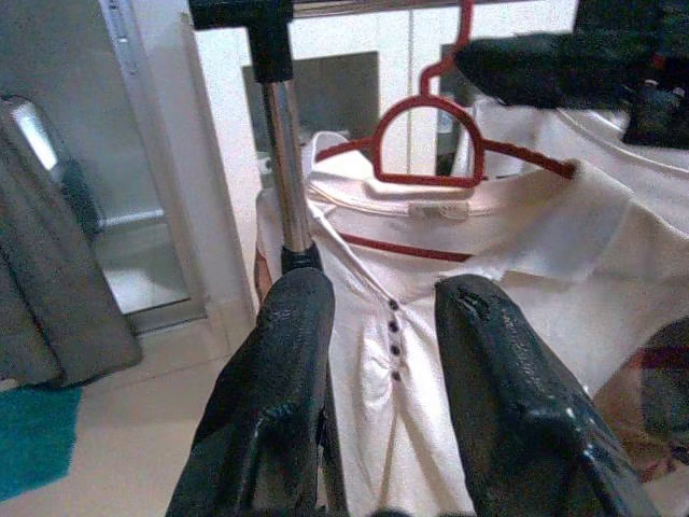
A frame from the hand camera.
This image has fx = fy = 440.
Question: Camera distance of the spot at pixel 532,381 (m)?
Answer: 0.063 metres

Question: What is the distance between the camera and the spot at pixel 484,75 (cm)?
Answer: 23.3 centimetres

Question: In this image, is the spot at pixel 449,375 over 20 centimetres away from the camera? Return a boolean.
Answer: false

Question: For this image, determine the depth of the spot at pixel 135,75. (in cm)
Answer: 97.7 centimetres

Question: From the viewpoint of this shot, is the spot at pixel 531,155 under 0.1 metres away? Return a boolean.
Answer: false

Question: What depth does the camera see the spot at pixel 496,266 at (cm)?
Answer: 28.3 centimetres

